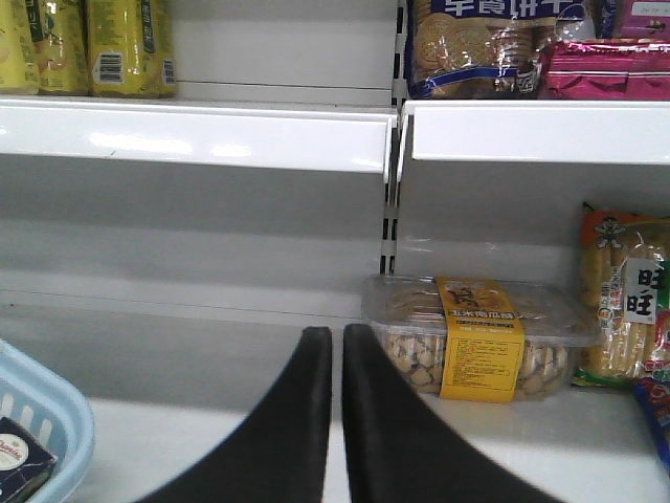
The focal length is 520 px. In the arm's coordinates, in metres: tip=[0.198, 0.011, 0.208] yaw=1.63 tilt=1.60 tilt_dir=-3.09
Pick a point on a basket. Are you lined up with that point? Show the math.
Basket: pixel (38, 398)
Where the gripper would land if it went straight down: (334, 365)
Offset right in the image ≈ -0.187 m
Offset up in the image ≈ 0.190 m, after correcting for the viewing angle (in raw pixels, the point is below the landing spot)
Image right, in the arm's axes = (cos(yaw), sin(yaw)) = (cos(1.63), sin(1.63)) = (-0.059, 0.998)
Image up, in the arm's axes = (-sin(yaw), cos(yaw)) = (-0.998, -0.059)
Move = offset right × image right + offset up × image up = -0.187 × (-0.059, 0.998) + 0.190 × (-0.998, -0.059) = (-0.179, -0.198) m
Goal = tip + move = (0.198, 0.011) + (-0.179, -0.198) = (0.019, -0.187) m
Distance to move = √((-0.179)² + (-0.198)²) = 0.267 m
Lined up (within 0.02 m)? 0.267 ≥ 0.02, so no
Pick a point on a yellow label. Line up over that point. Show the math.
Yellow label: pixel (485, 330)
Where the gripper would land if it went straight down: (334, 365)
Offset right in the image ≈ 0.157 m
Offset up in the image ≈ 0.339 m
Image right, in the arm's axes = (cos(yaw), sin(yaw)) = (cos(1.63), sin(1.63)) = (-0.059, 0.998)
Image up, in the arm's axes = (-sin(yaw), cos(yaw)) = (-0.998, -0.059)
Move = offset right × image right + offset up × image up = 0.157 × (-0.059, 0.998) + 0.339 × (-0.998, -0.059) = (-0.348, 0.137) m
Goal = tip + move = (0.198, 0.011) + (-0.348, 0.137) = (-0.150, 0.148) m
Distance to move = √((-0.348)² + 0.137²) = 0.374 m
Lined up to begin with (within 0.02 m)? 0.374 ≥ 0.02, so no
